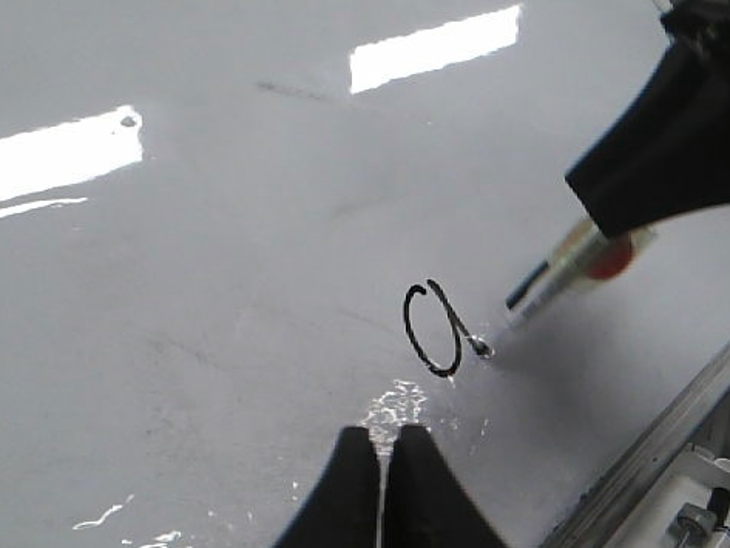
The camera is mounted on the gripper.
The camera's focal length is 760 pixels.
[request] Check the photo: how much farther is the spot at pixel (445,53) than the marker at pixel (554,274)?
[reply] 10.1 centimeters
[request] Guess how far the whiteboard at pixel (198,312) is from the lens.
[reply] 31.3 centimeters
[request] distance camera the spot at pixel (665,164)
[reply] 30.6 centimeters
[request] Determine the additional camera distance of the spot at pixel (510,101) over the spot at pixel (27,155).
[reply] 18.0 centimeters
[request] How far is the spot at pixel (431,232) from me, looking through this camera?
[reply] 39.8 centimeters
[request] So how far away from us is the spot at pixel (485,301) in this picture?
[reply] 39.7 centimeters
